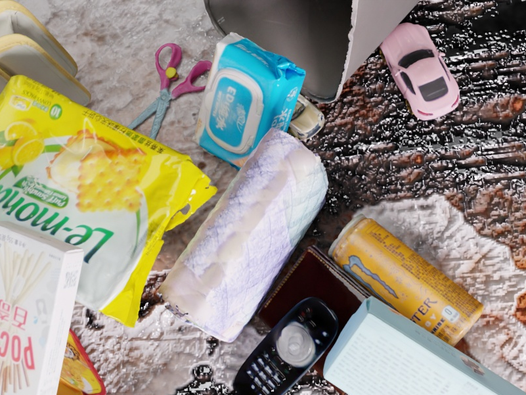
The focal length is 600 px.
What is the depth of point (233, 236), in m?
0.55
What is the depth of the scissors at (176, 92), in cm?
71.7
